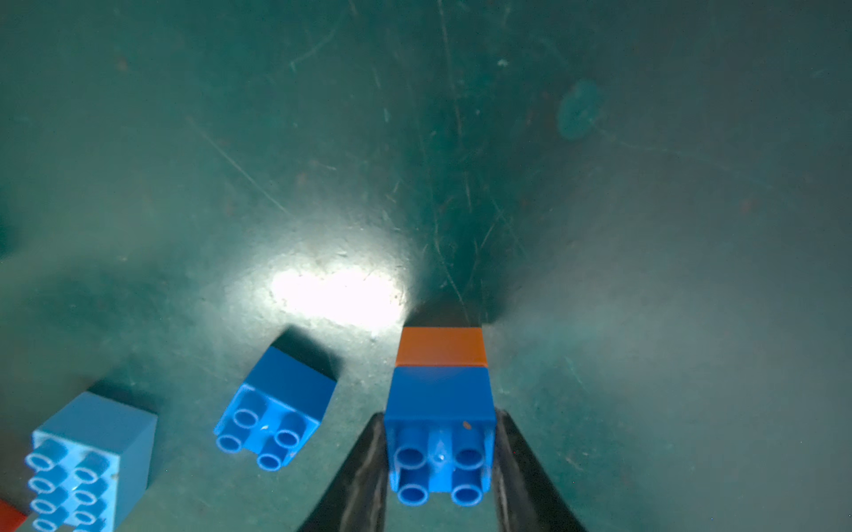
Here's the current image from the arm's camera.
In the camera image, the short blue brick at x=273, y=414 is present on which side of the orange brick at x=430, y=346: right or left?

left

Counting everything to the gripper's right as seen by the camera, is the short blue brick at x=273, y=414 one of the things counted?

no

